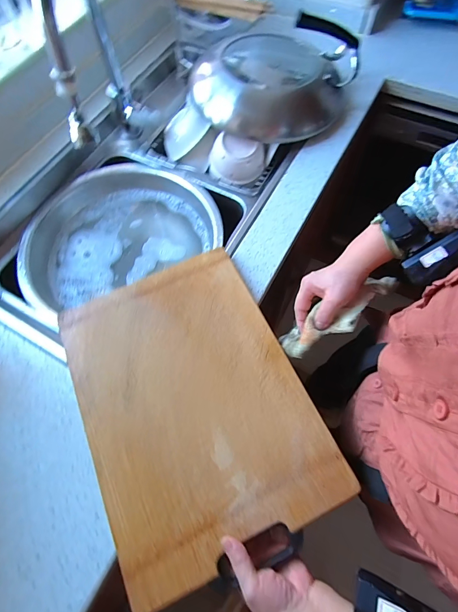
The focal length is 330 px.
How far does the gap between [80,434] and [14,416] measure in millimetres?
96

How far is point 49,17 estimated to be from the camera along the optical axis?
414 millimetres

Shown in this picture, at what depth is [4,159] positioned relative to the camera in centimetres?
60.0

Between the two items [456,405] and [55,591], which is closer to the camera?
[456,405]

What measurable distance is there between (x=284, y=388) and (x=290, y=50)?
695 millimetres

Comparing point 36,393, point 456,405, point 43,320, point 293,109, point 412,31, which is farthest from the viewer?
point 412,31

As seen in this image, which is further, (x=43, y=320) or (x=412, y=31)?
(x=412, y=31)

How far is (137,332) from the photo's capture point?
461 mm

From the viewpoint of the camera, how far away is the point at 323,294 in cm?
43.3

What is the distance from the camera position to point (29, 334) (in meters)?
0.503

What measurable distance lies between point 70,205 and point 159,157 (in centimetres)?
21.3

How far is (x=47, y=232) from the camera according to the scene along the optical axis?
24.97 inches

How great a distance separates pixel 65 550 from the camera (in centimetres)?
38.5

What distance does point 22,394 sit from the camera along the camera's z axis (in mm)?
456

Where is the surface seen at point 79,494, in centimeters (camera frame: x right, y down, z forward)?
(-18.5, 23.1, 40.6)

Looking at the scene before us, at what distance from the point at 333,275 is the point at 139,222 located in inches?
17.37

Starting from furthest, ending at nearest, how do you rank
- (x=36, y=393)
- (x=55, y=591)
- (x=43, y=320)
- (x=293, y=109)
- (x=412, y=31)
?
(x=412, y=31), (x=293, y=109), (x=43, y=320), (x=36, y=393), (x=55, y=591)

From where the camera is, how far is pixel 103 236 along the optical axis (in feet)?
2.189

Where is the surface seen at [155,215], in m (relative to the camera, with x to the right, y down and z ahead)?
(-0.159, -0.195, 0.693)

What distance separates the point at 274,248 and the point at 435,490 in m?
0.396

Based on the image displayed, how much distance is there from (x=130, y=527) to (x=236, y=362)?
0.223 metres

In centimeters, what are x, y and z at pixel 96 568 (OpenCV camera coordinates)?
(-15.1, 29.6, 37.6)
